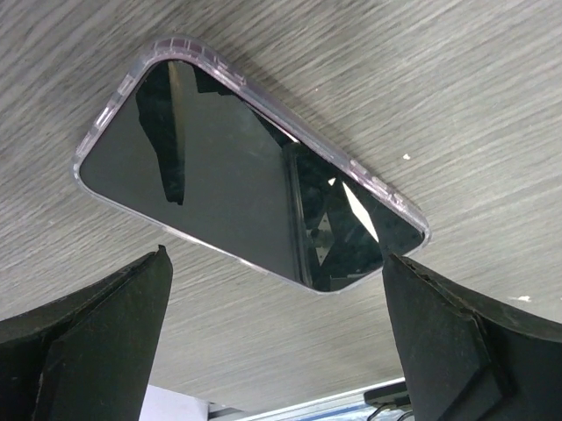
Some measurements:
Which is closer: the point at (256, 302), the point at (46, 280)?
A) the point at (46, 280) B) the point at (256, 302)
A
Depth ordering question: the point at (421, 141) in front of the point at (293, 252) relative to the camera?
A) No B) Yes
B
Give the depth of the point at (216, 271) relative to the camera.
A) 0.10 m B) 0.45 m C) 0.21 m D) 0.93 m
C
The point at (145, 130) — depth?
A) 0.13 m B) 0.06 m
A
